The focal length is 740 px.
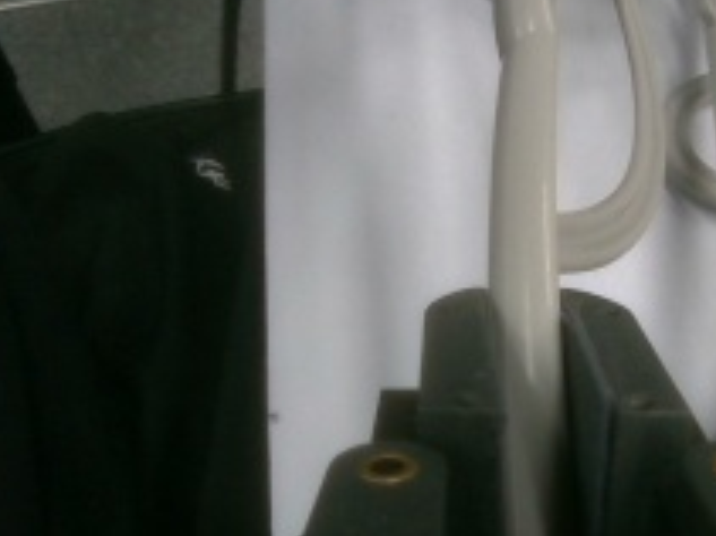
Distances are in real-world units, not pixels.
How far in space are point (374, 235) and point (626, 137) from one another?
0.10m

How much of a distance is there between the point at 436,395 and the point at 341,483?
1.5 cm

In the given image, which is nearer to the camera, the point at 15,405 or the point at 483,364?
the point at 483,364

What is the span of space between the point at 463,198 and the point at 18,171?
23.3cm

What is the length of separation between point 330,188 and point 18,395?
13.4 centimetres

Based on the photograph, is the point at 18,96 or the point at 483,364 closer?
the point at 483,364

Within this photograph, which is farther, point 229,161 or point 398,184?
point 229,161

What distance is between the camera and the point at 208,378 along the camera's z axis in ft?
1.03

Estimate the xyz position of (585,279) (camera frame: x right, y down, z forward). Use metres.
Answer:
(0.073, 0.004, 0.230)

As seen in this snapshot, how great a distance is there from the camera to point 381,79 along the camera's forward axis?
288mm

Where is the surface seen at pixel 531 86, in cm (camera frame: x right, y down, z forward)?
(2.5, -2.7, 10.6)

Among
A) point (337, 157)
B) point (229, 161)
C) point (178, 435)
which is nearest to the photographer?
point (337, 157)

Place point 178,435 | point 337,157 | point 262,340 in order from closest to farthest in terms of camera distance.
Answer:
point 262,340 < point 337,157 < point 178,435

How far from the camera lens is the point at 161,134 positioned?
15.42 inches

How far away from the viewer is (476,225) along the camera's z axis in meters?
0.25

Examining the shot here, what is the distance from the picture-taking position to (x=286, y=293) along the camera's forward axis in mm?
250

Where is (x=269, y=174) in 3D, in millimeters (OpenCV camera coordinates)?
(-31, -34, 275)

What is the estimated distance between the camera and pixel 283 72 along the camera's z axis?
0.30 meters

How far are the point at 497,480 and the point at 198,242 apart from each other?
29.2cm

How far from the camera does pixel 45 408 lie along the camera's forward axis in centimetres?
29.0

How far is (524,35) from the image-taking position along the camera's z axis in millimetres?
110

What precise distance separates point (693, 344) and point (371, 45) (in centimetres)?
16.9

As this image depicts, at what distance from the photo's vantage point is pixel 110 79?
128.9 centimetres
